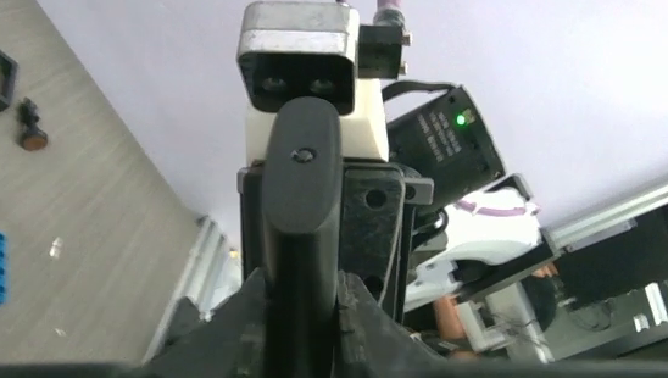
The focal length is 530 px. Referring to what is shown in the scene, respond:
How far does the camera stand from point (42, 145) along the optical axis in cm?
54.3

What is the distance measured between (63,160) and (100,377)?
2.032 ft

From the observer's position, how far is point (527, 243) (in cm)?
49.7

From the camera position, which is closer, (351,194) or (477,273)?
(351,194)

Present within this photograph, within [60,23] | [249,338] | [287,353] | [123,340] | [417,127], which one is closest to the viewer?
[249,338]

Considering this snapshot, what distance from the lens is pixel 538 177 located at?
2.761ft

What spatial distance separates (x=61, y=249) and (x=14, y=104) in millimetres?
170

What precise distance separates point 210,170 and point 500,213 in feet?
1.581

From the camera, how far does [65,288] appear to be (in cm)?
49.6

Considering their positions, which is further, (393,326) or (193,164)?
(193,164)

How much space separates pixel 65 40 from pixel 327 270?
0.753m

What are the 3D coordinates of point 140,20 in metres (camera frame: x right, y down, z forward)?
(-0.265, -0.230, 0.717)

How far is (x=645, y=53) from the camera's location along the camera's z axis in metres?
0.769

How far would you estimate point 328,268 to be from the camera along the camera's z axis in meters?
0.100

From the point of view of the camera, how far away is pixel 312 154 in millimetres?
104

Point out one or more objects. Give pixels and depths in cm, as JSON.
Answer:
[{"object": "remote", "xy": [304, 213], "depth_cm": 9.5}]

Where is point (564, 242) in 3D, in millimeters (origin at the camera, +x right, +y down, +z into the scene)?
(375, 87, 867)

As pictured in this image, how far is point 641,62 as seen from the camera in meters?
0.776
